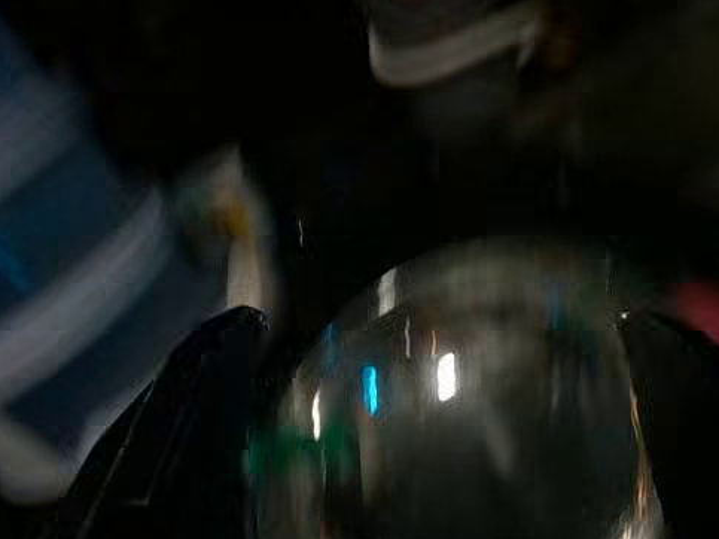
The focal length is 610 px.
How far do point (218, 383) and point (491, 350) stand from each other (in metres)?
0.186

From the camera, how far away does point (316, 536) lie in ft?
0.716

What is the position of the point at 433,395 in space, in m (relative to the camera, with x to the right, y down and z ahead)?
(0.032, 0.053, 0.257)

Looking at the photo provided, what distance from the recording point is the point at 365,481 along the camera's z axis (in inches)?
9.39

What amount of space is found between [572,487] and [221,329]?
158 millimetres

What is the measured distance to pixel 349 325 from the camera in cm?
28.1

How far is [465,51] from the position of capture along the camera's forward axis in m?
0.515

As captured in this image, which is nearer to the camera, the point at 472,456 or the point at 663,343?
the point at 663,343

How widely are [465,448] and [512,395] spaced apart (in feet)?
0.095

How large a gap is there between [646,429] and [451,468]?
0.478ft

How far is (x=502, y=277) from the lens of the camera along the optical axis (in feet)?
0.860

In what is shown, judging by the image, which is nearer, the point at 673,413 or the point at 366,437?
the point at 673,413

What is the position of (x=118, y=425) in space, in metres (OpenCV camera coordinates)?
(-0.030, 0.020, 0.078)

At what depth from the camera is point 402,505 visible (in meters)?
0.231

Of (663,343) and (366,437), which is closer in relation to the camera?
(663,343)

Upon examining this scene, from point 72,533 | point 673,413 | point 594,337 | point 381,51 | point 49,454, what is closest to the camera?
point 72,533

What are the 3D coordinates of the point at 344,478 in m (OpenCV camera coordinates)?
(-0.005, 0.082, 0.238)

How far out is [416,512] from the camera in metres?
0.227

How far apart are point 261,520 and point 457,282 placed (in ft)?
0.419

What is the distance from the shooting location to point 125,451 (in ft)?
0.237

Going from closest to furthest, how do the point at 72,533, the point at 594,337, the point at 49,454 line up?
1. the point at 72,533
2. the point at 594,337
3. the point at 49,454

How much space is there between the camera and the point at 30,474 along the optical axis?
0.414m
